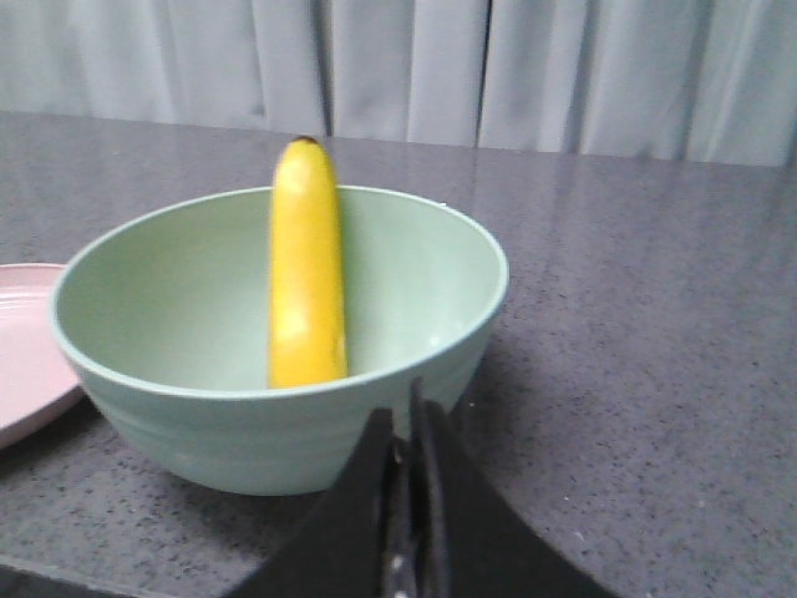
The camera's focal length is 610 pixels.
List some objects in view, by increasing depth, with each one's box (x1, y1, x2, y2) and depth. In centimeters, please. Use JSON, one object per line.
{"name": "yellow banana", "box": [268, 137, 347, 387], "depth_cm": 30.6}
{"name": "light green bowl", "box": [51, 187, 508, 495], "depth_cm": 32.8}
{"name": "pink plate", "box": [0, 264, 81, 448], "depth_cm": 35.3}
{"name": "white curtain", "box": [0, 0, 797, 166], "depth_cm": 68.9}

